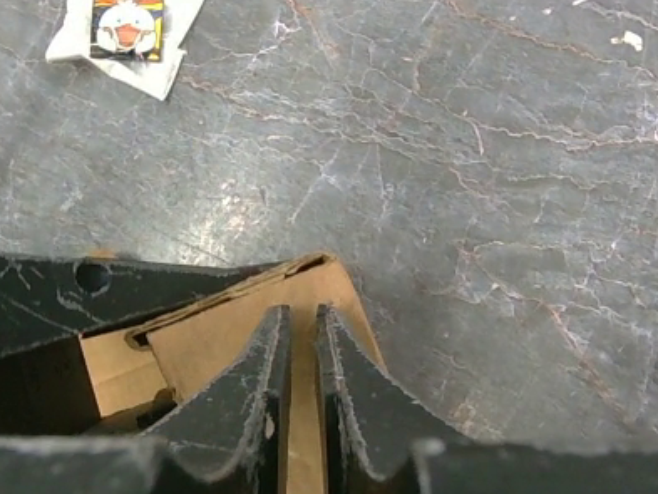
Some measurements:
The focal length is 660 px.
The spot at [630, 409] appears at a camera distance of 228 mm.
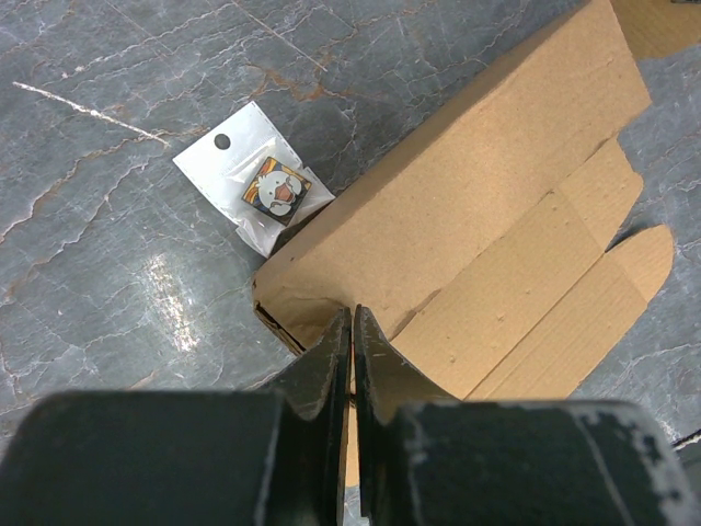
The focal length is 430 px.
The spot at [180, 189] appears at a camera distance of 213 mm.
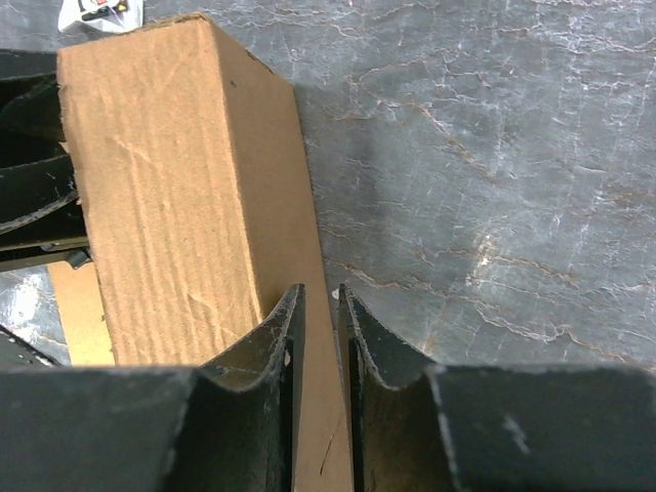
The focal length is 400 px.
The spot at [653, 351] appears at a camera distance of 180 mm.
